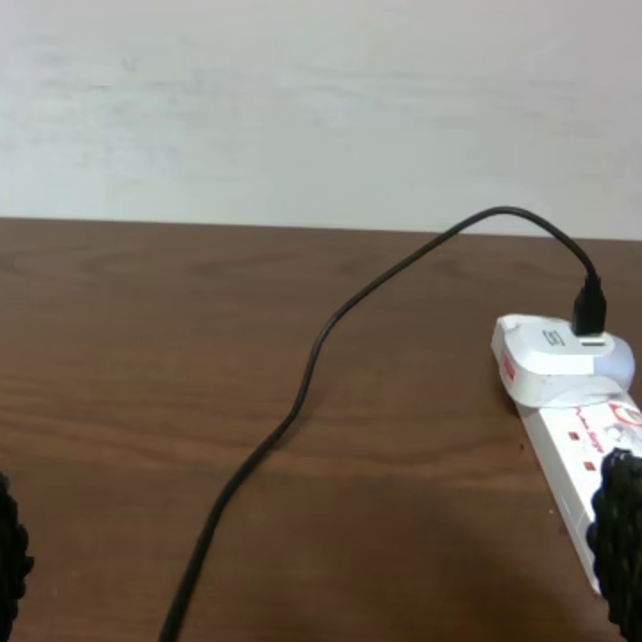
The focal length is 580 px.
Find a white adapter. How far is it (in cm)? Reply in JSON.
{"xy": [567, 373], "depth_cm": 32.3}
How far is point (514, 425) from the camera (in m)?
0.362
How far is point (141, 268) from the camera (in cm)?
53.8
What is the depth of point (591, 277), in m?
0.329
